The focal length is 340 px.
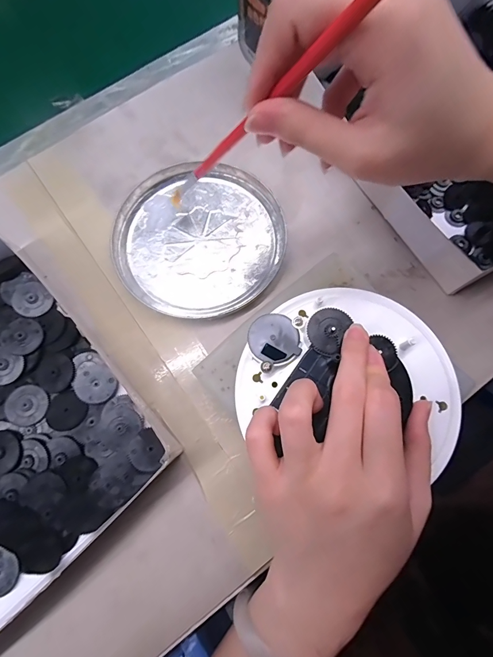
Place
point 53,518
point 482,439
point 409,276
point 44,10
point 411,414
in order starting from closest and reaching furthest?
point 411,414 → point 53,518 → point 409,276 → point 482,439 → point 44,10

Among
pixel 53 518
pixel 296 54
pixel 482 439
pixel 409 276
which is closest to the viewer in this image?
pixel 296 54

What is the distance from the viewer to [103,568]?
0.21 metres

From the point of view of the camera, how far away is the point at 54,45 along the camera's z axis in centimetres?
64.0

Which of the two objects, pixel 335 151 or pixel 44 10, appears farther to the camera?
pixel 44 10

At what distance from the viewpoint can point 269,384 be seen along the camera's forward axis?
0.640 feet

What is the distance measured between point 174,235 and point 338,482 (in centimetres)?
20.9

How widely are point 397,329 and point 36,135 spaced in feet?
1.10

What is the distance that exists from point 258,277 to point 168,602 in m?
0.22

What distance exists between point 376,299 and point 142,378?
163 millimetres

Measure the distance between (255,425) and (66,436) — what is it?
138mm

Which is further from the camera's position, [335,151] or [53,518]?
[53,518]

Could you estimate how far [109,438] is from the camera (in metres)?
0.22

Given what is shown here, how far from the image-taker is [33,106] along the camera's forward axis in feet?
2.24

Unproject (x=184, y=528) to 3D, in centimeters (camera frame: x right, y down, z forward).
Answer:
(-3.9, 12.7, 21.4)

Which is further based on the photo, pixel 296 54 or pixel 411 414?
pixel 411 414

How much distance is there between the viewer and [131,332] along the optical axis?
0.800ft

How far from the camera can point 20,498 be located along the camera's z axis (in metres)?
0.21

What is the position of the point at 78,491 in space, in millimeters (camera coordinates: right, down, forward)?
(-103, 100, 207)

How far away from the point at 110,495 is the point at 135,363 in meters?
0.08

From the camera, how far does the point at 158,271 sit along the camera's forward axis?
25.8 centimetres

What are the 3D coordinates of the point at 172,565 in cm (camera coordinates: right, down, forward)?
(-4.6, 14.7, 20.9)

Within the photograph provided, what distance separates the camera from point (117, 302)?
0.25 metres
